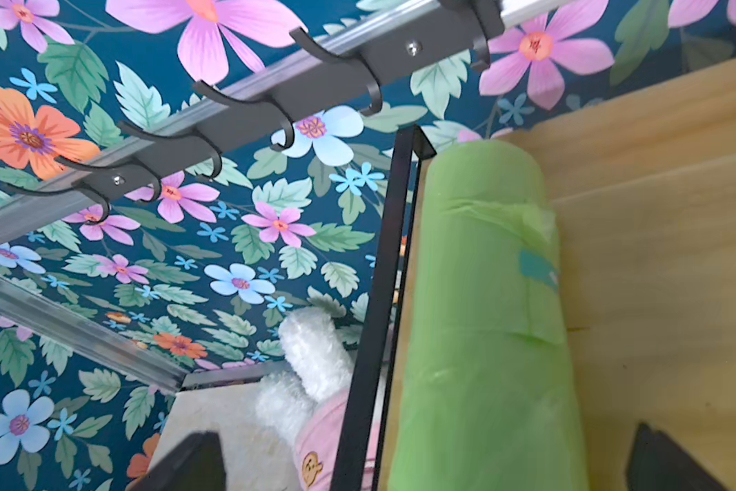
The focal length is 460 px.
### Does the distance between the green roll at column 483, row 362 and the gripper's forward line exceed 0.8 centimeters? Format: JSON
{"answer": true}

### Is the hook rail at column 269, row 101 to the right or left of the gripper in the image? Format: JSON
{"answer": "left"}

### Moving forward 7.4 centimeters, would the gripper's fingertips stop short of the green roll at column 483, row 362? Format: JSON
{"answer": false}

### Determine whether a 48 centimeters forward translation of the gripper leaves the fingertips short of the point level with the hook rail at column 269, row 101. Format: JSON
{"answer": false}

